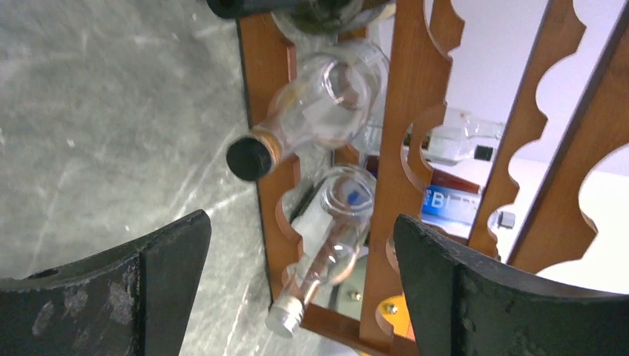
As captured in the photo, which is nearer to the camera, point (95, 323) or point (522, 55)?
point (95, 323)

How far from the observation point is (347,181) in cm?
45.8

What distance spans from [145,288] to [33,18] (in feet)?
0.385

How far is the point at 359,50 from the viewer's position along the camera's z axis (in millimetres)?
306

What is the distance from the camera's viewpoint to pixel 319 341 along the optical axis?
696mm

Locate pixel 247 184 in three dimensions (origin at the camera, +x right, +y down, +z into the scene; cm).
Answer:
(-6.1, 0.4, 29.6)

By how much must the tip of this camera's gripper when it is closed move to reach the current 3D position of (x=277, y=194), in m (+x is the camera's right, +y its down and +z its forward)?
(-0.028, -0.004, 0.154)

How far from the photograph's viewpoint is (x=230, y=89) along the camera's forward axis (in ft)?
0.803

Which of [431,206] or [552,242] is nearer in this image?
[552,242]

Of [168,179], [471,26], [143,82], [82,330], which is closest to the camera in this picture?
[82,330]

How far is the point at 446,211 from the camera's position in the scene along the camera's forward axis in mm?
622

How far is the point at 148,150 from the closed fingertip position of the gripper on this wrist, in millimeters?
105

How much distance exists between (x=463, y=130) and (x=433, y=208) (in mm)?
162

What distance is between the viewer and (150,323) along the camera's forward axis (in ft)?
0.315

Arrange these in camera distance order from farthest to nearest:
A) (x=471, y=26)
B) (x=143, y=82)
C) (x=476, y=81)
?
(x=476, y=81)
(x=471, y=26)
(x=143, y=82)

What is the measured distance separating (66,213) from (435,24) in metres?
0.364

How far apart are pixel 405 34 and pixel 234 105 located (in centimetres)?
13.7

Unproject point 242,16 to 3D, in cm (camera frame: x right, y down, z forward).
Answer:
(-4.1, -9.6, 18.7)

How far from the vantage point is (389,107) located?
0.696 ft

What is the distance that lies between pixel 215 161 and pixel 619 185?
1.067 meters

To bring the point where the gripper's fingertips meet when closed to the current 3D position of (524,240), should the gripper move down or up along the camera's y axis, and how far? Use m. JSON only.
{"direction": "down", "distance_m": 0.025}

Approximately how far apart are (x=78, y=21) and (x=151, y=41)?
3.9 centimetres

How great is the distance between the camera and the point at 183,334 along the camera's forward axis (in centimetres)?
12.2

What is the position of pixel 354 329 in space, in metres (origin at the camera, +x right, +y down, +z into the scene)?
(0.048, 0.176, 0.374)

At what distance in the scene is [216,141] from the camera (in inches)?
9.56

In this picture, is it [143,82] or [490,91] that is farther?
[490,91]

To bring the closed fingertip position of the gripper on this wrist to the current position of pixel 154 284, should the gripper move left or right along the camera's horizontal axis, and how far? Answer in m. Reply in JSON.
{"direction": "left", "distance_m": 0.043}
